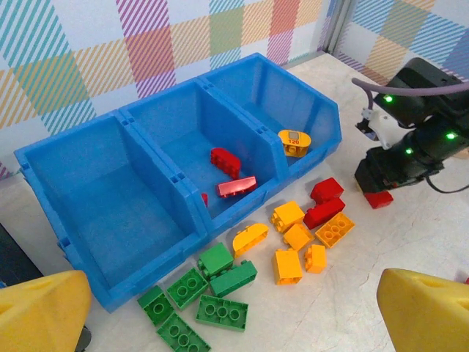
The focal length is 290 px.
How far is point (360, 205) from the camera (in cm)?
50.4
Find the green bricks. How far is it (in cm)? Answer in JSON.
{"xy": [220, 312], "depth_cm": 37.2}
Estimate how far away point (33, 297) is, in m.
0.071
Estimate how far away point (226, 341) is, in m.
0.363
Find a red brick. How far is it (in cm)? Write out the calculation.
Location: (379, 199)
Opposite edges: (368, 201), (392, 198)
Apparent size = √((392 - 368)² + (201 - 198)²) = 24 px
Actual size ≈ 3.9 cm
Depth = focal length · actual size / apparent size = 290 · 3.9 / 24 = 47.1 cm
